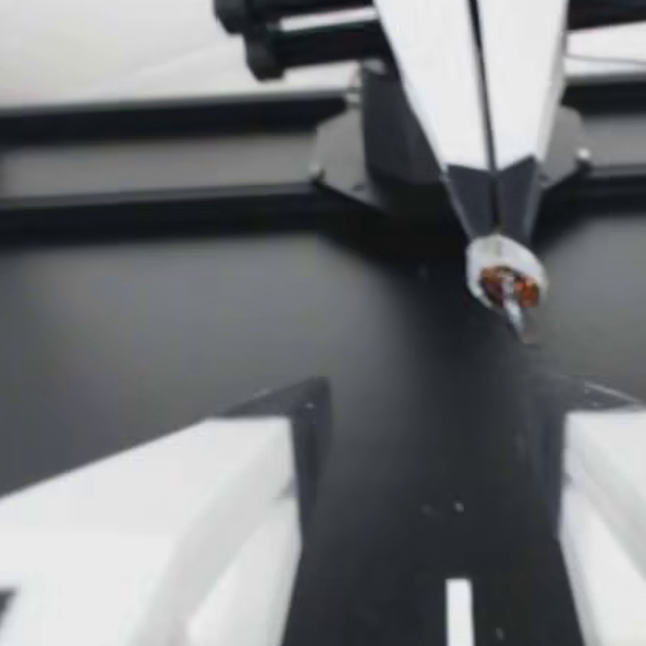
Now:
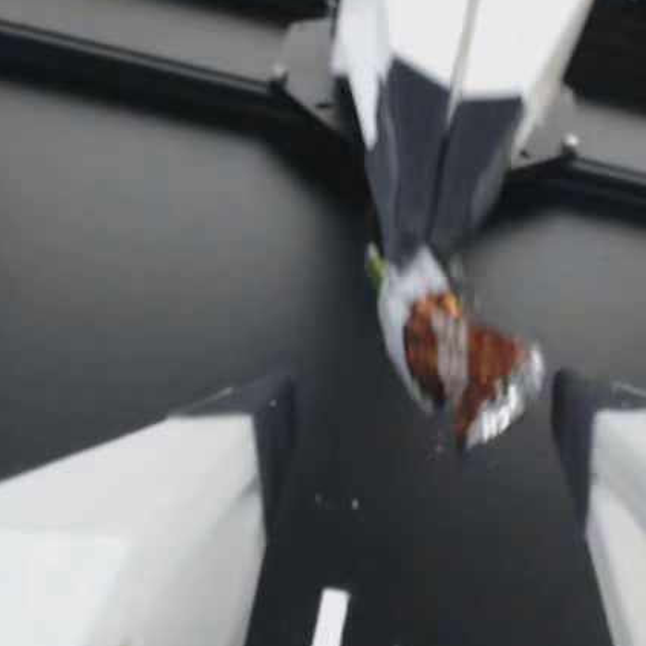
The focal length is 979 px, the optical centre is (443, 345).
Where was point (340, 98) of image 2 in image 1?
[372, 177]
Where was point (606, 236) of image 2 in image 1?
[637, 228]
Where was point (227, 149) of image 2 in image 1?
[287, 247]
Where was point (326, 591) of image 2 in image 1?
[449, 584]
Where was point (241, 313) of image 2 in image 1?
[328, 378]
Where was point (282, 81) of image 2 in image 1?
[320, 177]
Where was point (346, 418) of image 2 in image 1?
[436, 441]
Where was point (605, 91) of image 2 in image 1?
[610, 102]
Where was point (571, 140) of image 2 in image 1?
[583, 153]
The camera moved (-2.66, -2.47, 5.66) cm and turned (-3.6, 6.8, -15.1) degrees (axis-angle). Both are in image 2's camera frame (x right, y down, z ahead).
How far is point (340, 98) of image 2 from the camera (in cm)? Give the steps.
Match in image 1: (372, 177)
Lens distortion: small
Without the rotation = (372, 177) rotated by (3.6, -6.8, 15.1) degrees = (309, 82)
Disparity in x = 309 - 340 = -31 px
Pixels from centre = 309 - 443 = -134 px
Depth = (focal length × move right - pixels from centre × move ahead) / disparity = (979 × (-2.66) - (-134) × 5.66) / (-31) = (-2604.14 - (-758.44)) / (-31) = -1845.7 / (-31) = 59.5 cm
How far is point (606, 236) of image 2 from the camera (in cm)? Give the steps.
Match in image 1: (637, 228)
Lens distortion: small
Without the rotation = (637, 228) rotated by (3.6, -6.8, 15.1) degrees = (552, 208)
Disparity in x = 552 - 606 = -54 px
Pixels from centre = 552 - 443 = 109 px
Depth = (focal length × move right - pixels from centre × move ahead) / disparity = (979 × (-2.66) - 109 × 5.66) / (-54) = (-2604.14 - 616.94) / (-54) = -3221.08 / (-54) = 59.6 cm
